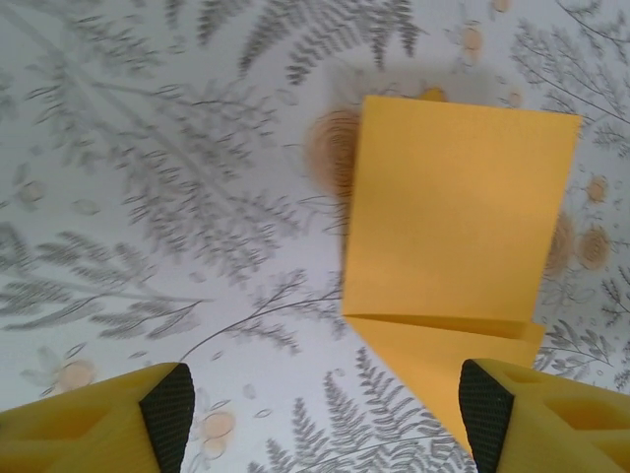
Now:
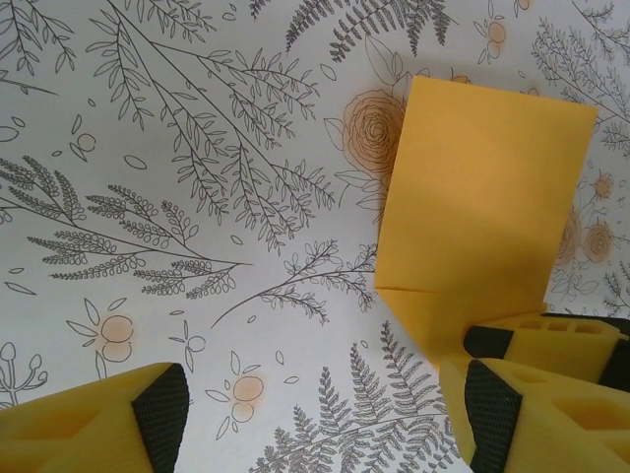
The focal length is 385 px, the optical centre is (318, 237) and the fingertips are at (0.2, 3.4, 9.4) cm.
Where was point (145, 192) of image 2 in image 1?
[97, 237]
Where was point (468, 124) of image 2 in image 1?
[433, 145]
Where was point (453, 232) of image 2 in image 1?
[425, 255]
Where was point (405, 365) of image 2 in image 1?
[384, 389]
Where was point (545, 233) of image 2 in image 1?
[528, 250]
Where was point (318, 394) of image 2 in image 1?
[292, 426]
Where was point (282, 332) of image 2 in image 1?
[250, 366]
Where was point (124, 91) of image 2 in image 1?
[69, 136]
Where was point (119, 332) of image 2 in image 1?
[79, 378]
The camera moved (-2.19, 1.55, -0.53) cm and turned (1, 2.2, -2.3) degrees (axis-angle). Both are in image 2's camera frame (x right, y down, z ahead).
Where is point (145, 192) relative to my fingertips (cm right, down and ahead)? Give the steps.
Match in image 1: (97, 237)
Lens distortion: small
Without the rotation = (97, 237) rotated by (-1, -2.2, 2.3) degrees = (77, 234)
Parallax in x = 77 − 145 = -68 px
Pixels from centre = 77 − 318 = -241 px
Depth = (focal length × move right − pixels from centre × move ahead) / parallax = (385 × (-2.19) − (-241) × (-0.53)) / (-68) = (-843.15 − 127.73) / (-68) = -970.88 / (-68) = 14.3 cm
Right of the camera = (x − centre x) × depth / focal length = (145 − 318) × 14.3 / 385 = -6.4 cm
Down from the camera = (y − centre y) × depth / focal length = (192 − 237) × 14.3 / 385 = -1.7 cm
From the fingertips = (right, down, depth) − fingertips = (-6.4, -1.7, 14.3) − (0.2, 3.4, 9.4) = (-6.6, -5.1, 4.9) cm
Would the fingertips close on that exact spot? no
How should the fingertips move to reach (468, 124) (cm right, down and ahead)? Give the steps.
Match in image 1: (433, 145)
Lens distortion: small
Without the rotation = (433, 145) rotated by (-1, -2.2, 2.3) degrees = (420, 157)
Parallax in x = 420 − 468 = -48 px
Pixels from centre = 420 − 318 = 102 px
Depth = (focal length × move right − pixels from centre × move ahead) / parallax = (385 × (-2.19) − 102 × (-0.53)) / (-48) = (-843.15 − (-54.06)) / (-48) = -789.09 / (-48) = 16.4 cm
Right of the camera = (x − centre x) × depth / focal length = (468 − 318) × 16.4 / 385 = 6.4 cm
Down from the camera = (y − centre y) × depth / focal length = (124 − 237) × 16.4 / 385 = -4.8 cm
From the fingertips = (right, down, depth) − fingertips = (6.4, -4.8, 16.4) − (0.2, 3.4, 9.4) = (6.2, -8.2, 7.0) cm
Would the fingertips close on that exact spot? no
